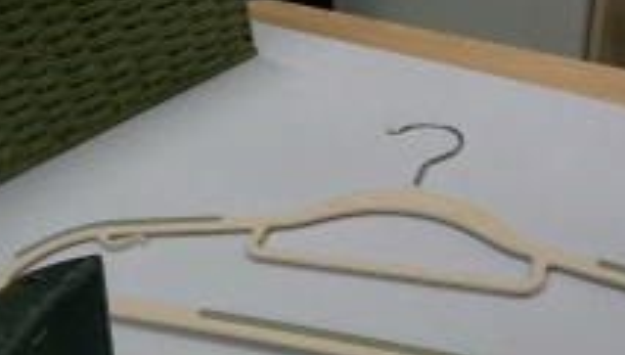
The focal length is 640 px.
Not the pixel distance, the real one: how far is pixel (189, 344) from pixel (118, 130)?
243 millimeters.
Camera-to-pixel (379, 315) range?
291 millimeters.
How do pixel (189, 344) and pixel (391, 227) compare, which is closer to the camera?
Pixel (189, 344).
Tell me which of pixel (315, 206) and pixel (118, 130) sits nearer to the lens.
Pixel (315, 206).
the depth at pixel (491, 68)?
535 millimeters.
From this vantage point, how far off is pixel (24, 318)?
72 millimeters.
